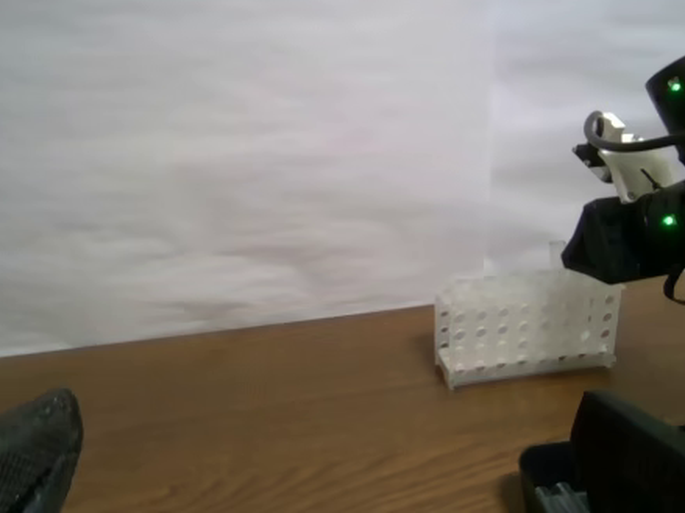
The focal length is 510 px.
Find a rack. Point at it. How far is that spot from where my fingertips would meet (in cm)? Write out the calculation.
Where the fingertips would meet: pixel (324, 420), depth ≈ 9.6 cm
Rack: pixel (526, 326), depth ≈ 50.8 cm
Ahead = object depth − fingertip depth = 50.8 − 9.6 = 41.2 cm
Right of the fingertips ≈ 20.5 cm
Down from the fingertips ≈ 5.8 cm
Straight-line distance = √(ahead² + right² + down²) = √(41.2² + 20.5² + 5.8²) = 46.4 cm
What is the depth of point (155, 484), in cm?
42.4
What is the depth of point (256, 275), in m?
0.644
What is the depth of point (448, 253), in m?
0.667
